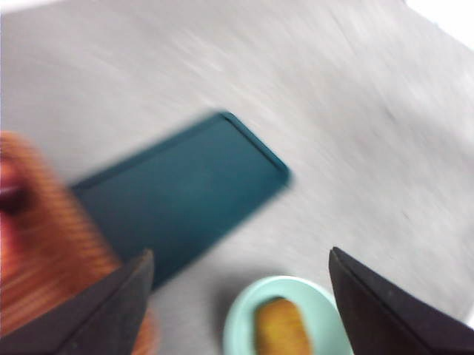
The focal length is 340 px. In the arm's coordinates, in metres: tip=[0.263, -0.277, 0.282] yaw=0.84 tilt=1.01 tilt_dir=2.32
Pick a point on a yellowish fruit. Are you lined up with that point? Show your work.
Yellowish fruit: pixel (281, 336)
Where the gripper would land if lowered straight down: below the image
Gap right in the image ≈ 0.067 m
Gap up in the image ≈ 0.021 m
Image right, in the arm's axes = (cos(yaw), sin(yaw)) = (cos(0.84), sin(0.84)) = (0.667, 0.745)
Image up, in the arm's axes = (-sin(yaw), cos(yaw)) = (-0.745, 0.667)
Move = gap right × image right + gap up × image up = 0.067 × (0.667, 0.745) + 0.021 × (-0.745, 0.667) = (0.029, 0.064) m
Goal = tip + move = (0.263, -0.277) + (0.029, 0.064) = (0.292, -0.213) m
Length of the move = √(0.029² + 0.064²) = 0.070 m
Lined up (within 0.02 m)? 0.070 ≥ 0.02, so no
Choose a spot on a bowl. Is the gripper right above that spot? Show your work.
Bowl: pixel (237, 325)
Where the gripper would land if lowered straight down: below the image
Gap right in the image ≈ 0.029 m
Gap up in the image ≈ 0.038 m
Image right, in the arm's axes = (cos(yaw), sin(yaw)) = (cos(0.84), sin(0.84)) = (0.667, 0.745)
Image up, in the arm's axes = (-sin(yaw), cos(yaw)) = (-0.745, 0.667)
Move = gap right × image right + gap up × image up = 0.029 × (0.667, 0.745) + 0.038 × (-0.745, 0.667) = (-0.009, 0.047) m
Goal = tip + move = (0.263, -0.277) + (-0.009, 0.047) = (0.254, -0.230) m
Length of the move = √((-0.009)² + 0.047²) = 0.048 m
Lined up (within 0.02 m)? 0.048 ≥ 0.02, so no
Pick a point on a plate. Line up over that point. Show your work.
Plate: pixel (186, 192)
Where the gripper would land if lowered straight down: below the image
Gap right in the image ≈ -0.038 m
Gap up in the image ≈ 0.190 m
Image right, in the arm's axes = (cos(yaw), sin(yaw)) = (cos(0.84), sin(0.84)) = (0.667, 0.745)
Image up, in the arm's axes = (-sin(yaw), cos(yaw)) = (-0.745, 0.667)
Move = gap right × image right + gap up × image up = -0.038 × (0.667, 0.745) + 0.190 × (-0.745, 0.667) = (-0.167, 0.098) m
Goal = tip + move = (0.263, -0.277) + (-0.167, 0.098) = (0.096, -0.179) m
Length of the move = √((-0.167)² + 0.098²) = 0.194 m
Lined up before the move (within 0.02 m)? 0.194 ≥ 0.02, so no
